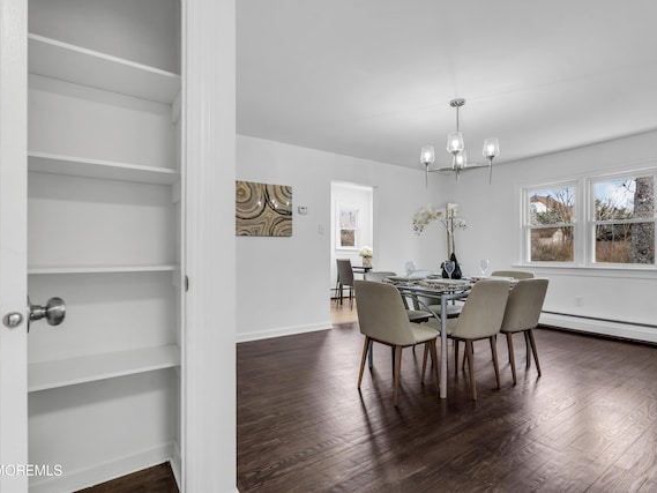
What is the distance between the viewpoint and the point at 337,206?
790 cm

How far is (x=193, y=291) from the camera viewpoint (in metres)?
1.34

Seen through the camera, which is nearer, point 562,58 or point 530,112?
point 562,58

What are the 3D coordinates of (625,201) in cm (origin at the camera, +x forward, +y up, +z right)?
(457, 56, 368)

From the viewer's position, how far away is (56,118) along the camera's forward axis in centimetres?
141

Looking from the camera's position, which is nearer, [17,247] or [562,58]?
[17,247]

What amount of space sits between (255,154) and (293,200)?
2.44ft

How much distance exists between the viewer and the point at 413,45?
2.33 meters

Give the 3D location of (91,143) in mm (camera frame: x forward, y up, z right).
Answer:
(1493, 441, -1016)

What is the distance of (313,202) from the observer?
4.77 meters

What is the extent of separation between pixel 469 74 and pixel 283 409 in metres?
2.78

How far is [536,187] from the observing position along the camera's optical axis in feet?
17.6

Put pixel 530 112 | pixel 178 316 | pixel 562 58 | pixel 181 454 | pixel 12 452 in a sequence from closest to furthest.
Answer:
pixel 12 452 < pixel 181 454 < pixel 178 316 < pixel 562 58 < pixel 530 112

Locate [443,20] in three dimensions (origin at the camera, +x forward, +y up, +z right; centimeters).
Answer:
(208, 130, 66)

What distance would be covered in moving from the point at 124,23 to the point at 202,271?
1.20 metres

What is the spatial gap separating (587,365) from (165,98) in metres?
4.09

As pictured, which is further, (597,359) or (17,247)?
(597,359)

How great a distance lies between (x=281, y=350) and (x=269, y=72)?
2.69m

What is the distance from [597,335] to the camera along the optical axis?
4574 mm

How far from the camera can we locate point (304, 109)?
3.39 metres

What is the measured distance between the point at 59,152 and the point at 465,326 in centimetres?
263

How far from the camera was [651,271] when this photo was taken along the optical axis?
14.1ft

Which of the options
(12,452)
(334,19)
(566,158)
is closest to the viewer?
(12,452)
